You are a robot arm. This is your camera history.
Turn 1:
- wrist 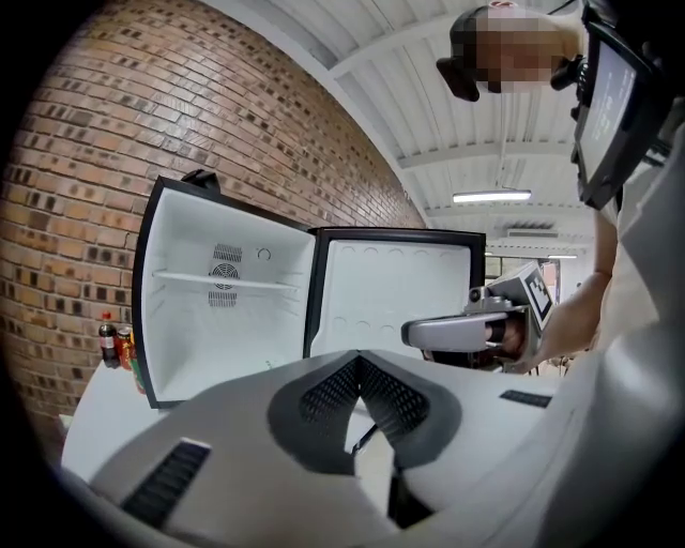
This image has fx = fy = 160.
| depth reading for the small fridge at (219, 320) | 15.0in |
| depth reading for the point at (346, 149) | 39.2in |
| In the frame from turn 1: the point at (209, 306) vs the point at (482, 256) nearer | the point at (482, 256) |
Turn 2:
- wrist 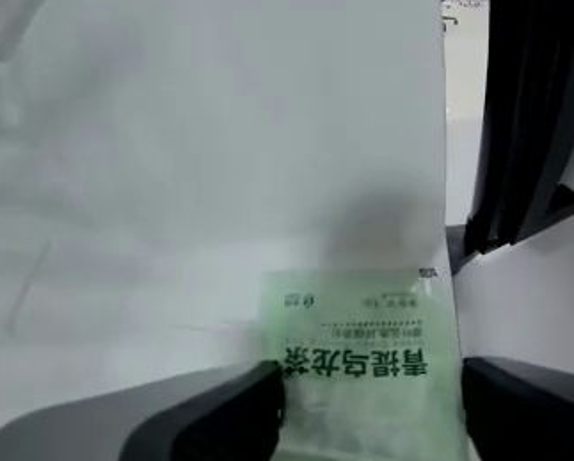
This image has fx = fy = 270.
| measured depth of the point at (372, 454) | 2.6in |
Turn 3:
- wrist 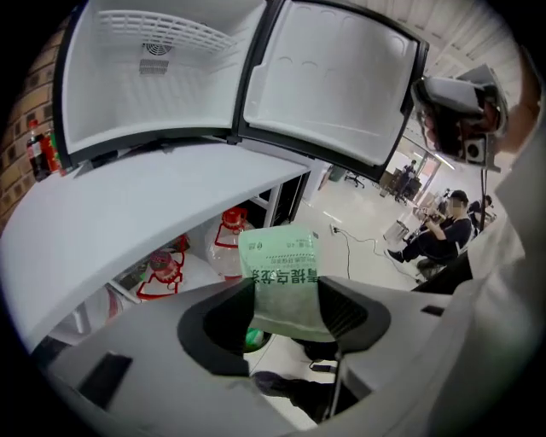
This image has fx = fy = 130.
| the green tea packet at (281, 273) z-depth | 3.5in |
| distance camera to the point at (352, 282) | 2.8in |
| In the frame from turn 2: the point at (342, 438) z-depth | 2.9in |
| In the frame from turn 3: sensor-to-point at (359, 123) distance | 8.2in |
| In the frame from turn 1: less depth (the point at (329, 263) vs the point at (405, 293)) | the point at (405, 293) |
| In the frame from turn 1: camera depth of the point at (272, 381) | 2.5in |
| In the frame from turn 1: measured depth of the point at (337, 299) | 14.8in |
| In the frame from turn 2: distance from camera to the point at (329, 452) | 2.8in |
